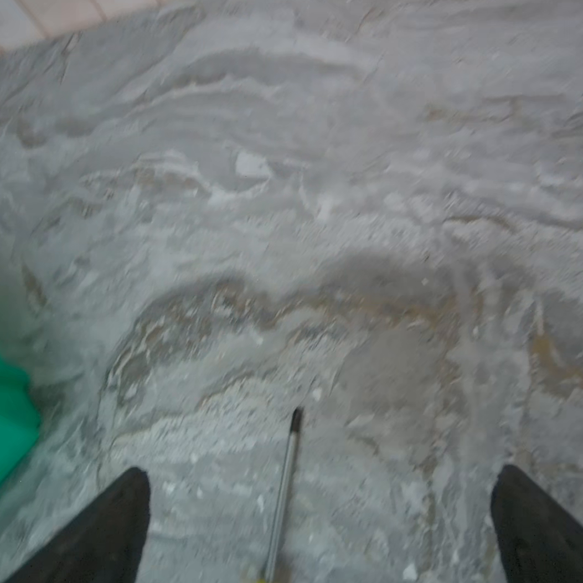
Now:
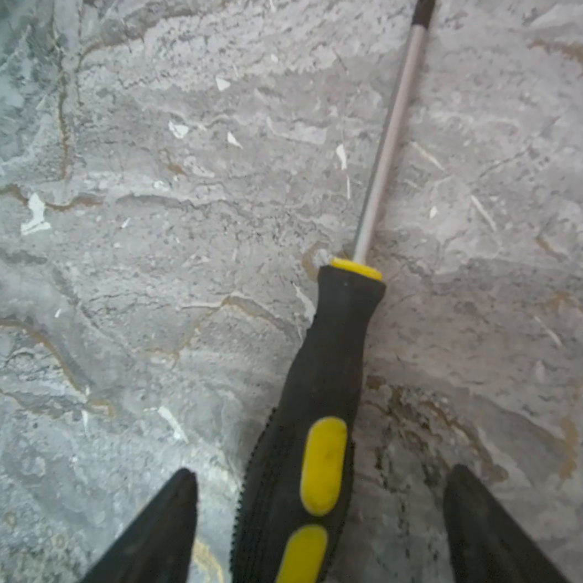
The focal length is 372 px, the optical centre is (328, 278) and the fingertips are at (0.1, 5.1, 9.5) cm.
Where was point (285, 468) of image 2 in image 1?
out of view
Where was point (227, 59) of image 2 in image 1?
[197, 443]
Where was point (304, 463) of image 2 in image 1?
out of view
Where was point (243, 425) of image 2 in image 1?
out of view
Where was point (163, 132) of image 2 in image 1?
[159, 489]
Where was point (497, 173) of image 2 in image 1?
[340, 512]
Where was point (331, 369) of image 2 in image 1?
out of view
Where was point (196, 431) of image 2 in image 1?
out of view
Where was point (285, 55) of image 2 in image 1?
[229, 440]
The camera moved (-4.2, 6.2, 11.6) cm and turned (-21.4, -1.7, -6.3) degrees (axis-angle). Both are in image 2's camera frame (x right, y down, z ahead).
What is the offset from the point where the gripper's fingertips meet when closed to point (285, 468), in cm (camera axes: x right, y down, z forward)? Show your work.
Match in image 1: out of view, so can't triangulate
Estimated depth ≈ 8.6 cm
Right of the camera ≈ -1.0 cm
Down from the camera ≈ 4.1 cm
Offset = (right, down, depth) − fingertips = (-1.0, 4.1, 8.6) − (0.1, 5.1, 9.5) = (-1.1, -1.0, -0.9) cm
Is that point where the fingertips would close? maybe
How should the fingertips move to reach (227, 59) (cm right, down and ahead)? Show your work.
Match in image 1: (197, 443)
Lens distortion: small, but non-square pixels can throw off triangulation
Estimated depth ≈ 12.1 cm
Right of the camera ≈ -3.2 cm
Down from the camera ≈ -6.6 cm
Offset = (right, down, depth) − fingertips = (-3.2, -6.6, 12.1) − (0.1, 5.1, 9.5) = (-3.3, -11.7, 2.6) cm
Is that point where the fingertips would close? no
